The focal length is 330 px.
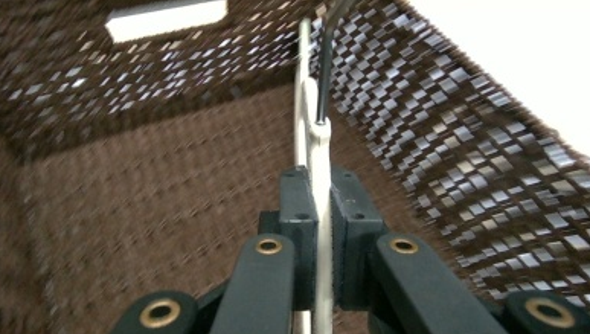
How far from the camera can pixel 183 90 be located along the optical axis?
0.276 meters

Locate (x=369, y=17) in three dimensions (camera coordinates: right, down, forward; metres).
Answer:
(0.052, -0.105, 0.234)

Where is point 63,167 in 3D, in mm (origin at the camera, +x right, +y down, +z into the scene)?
(-166, 0, 232)

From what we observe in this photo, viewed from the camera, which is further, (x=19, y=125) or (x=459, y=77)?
(x=19, y=125)

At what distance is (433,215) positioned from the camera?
0.249 meters

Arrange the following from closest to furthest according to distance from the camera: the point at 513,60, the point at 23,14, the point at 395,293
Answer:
1. the point at 395,293
2. the point at 23,14
3. the point at 513,60

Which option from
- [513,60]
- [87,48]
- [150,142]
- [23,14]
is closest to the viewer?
[23,14]

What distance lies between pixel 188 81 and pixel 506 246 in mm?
258

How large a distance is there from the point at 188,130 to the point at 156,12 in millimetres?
87

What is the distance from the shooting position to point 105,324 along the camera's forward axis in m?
0.187

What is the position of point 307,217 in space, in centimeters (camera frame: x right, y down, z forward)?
(0.3, 1.2, 7.9)

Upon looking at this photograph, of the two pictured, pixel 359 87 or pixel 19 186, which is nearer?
pixel 19 186

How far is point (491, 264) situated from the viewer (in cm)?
21.9

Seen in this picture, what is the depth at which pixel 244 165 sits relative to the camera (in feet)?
0.851

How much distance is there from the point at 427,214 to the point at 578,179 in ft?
0.348

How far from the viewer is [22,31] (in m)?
0.183

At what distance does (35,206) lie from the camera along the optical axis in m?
0.214

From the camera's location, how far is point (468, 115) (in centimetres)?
19.4

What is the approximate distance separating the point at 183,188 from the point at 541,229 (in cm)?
22.5

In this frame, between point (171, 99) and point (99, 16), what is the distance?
87mm

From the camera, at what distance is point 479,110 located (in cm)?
18.8

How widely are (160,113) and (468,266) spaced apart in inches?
10.36

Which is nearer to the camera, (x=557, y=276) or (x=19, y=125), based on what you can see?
(x=557, y=276)
